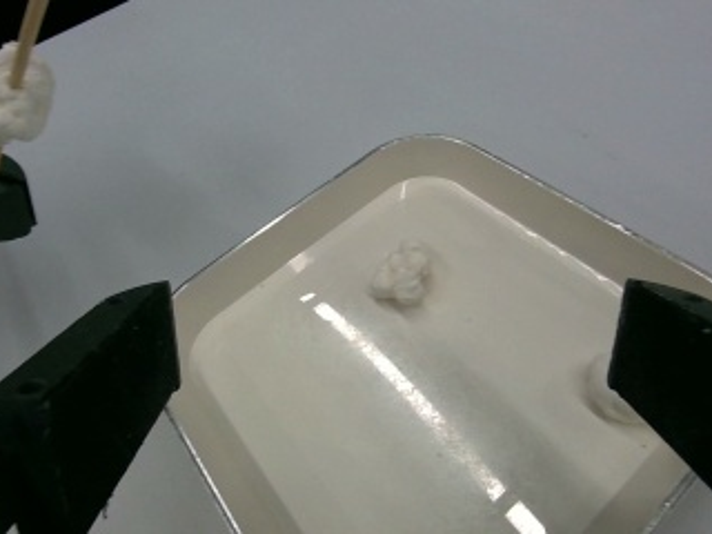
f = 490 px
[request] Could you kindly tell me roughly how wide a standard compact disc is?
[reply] A standard compact disc is 12 centimetres across.
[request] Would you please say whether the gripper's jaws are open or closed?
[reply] The gripper's jaws are open.
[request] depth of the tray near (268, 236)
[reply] 19.0cm
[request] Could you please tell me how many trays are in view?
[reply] One tray
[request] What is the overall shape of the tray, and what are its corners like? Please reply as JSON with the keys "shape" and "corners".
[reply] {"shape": "rectangular", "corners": "rounded"}
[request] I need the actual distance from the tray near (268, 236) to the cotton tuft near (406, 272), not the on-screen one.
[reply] 5.7cm
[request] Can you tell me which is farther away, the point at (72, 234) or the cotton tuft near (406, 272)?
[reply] the point at (72, 234)
